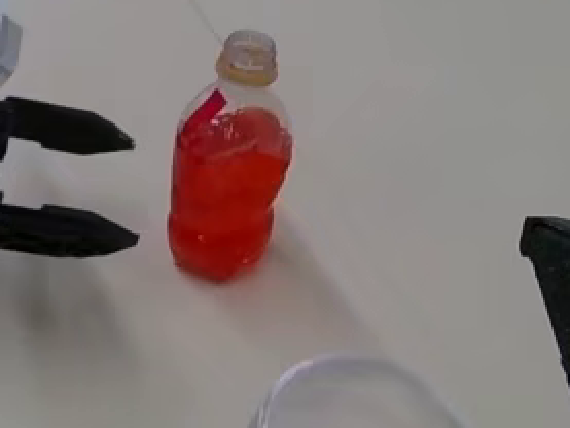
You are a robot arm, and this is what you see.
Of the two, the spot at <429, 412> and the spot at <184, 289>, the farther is the spot at <184, 289>.
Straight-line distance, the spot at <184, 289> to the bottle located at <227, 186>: 3.1 inches.
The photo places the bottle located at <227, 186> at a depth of 17.1 inches.
